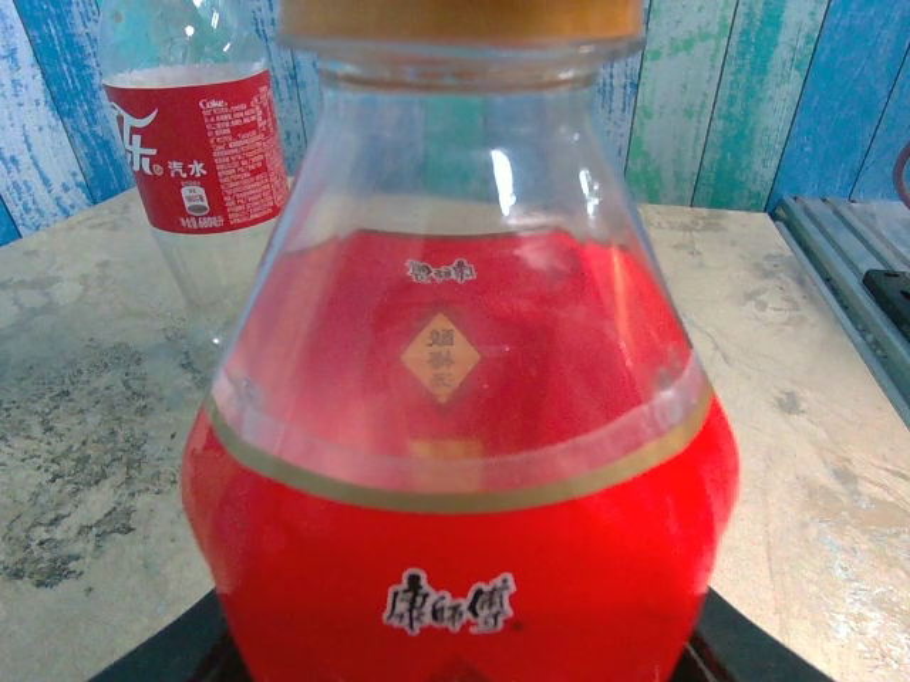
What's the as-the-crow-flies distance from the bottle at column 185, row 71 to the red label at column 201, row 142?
28 millimetres
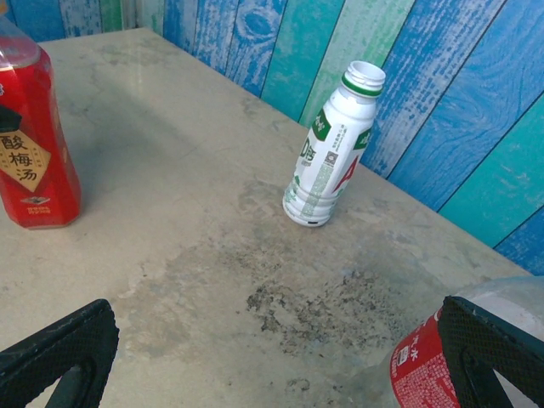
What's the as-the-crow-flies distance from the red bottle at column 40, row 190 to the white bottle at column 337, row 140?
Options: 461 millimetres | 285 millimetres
285 millimetres
